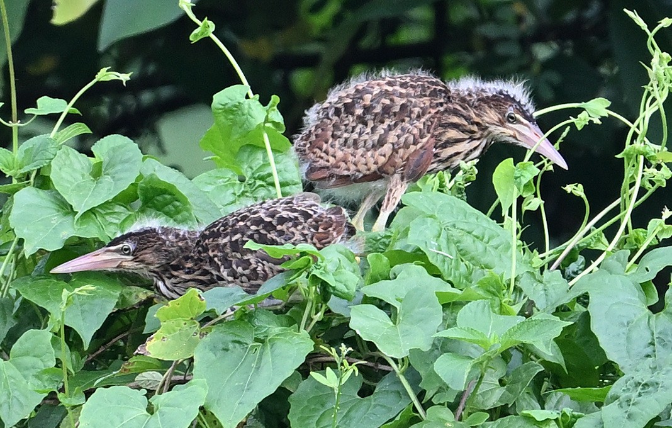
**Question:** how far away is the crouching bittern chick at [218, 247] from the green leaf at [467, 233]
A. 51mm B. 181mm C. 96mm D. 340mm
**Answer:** B

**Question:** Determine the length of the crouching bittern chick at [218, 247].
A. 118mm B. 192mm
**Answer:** B

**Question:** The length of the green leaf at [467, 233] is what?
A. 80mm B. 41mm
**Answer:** A

